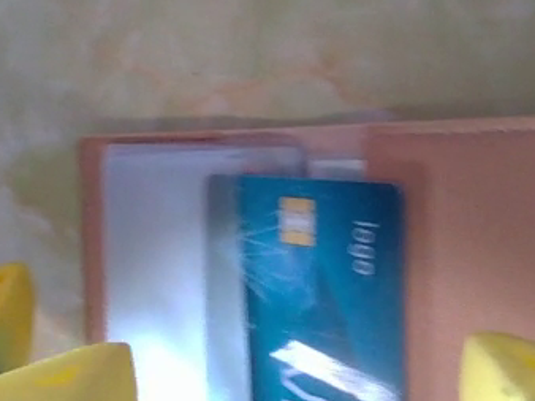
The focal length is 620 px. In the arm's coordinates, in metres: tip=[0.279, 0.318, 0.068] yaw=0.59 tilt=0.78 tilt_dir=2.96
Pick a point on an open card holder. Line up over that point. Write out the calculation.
Open card holder: at (519, 219)
Spot straight below the gripper: (433, 303)
Error right in the image ≈ 0.018 m
Error up in the image ≈ 0.018 m
Image right, in the arm's axes = (cos(yaw), sin(yaw)) = (cos(0.59), sin(0.59)) = (0.831, 0.556)
Image up, in the arm's axes = (-sin(yaw), cos(yaw)) = (-0.556, 0.831)
Move = error right · image right + error up · image up = 0.018 · (0.831, 0.556) + 0.018 · (-0.556, 0.831) = (0.005, 0.025) m
Target = tip + move = (0.279, 0.318) + (0.005, 0.025) = (0.284, 0.343) m
Distance to move = √(0.005² + 0.025²) = 0.025 m
Lined up before moving (within 0.02 m)? 0.025 ≥ 0.02, so no
